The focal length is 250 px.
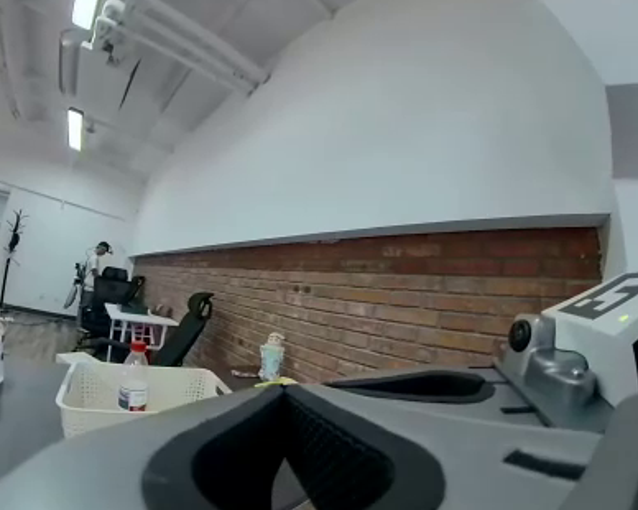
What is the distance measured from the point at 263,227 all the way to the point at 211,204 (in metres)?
0.78

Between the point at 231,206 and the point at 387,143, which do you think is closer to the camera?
the point at 387,143

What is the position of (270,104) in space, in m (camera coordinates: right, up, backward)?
(-0.317, 1.078, -1.602)

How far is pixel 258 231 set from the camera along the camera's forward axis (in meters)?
1.30

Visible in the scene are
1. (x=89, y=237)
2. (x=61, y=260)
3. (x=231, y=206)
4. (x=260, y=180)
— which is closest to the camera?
(x=260, y=180)

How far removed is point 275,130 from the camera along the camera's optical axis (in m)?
1.45

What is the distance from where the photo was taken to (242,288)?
1504mm

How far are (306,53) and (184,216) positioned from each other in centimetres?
173.0

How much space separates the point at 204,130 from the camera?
8.069 ft

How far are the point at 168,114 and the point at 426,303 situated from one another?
3.47m

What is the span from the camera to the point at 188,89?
2215 millimetres

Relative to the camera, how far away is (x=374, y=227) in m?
0.88

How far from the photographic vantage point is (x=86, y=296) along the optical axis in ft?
8.94

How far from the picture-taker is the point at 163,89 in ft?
7.25

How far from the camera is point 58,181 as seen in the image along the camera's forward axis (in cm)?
297.1

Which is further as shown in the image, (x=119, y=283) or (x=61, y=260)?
(x=61, y=260)

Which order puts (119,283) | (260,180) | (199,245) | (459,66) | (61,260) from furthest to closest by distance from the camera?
(61,260) > (119,283) > (199,245) > (260,180) > (459,66)

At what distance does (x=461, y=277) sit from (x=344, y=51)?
134.9 cm

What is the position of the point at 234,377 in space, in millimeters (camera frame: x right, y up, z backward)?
(-362, -545, -981)

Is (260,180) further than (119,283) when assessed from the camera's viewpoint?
No

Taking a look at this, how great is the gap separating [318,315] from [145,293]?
3.12 metres

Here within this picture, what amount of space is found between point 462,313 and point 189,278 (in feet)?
6.86

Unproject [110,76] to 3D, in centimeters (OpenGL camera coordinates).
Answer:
(-179.3, 166.2, -149.1)
